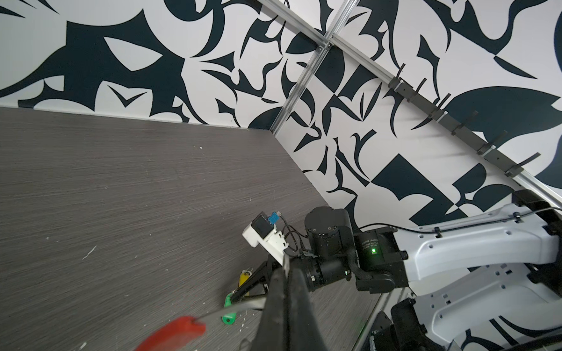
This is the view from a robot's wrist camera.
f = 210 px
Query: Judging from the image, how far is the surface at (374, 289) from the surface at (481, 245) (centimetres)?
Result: 15.6 cm
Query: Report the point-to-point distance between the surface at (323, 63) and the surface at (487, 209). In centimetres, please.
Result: 70.6 cm
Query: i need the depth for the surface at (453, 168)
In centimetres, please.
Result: 62.1 cm
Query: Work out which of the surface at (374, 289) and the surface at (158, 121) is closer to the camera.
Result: the surface at (374, 289)
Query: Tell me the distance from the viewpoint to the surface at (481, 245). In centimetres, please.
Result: 29.4 cm
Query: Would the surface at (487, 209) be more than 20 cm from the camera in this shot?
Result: yes
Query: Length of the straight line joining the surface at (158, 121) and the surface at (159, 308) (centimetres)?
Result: 47.2 cm
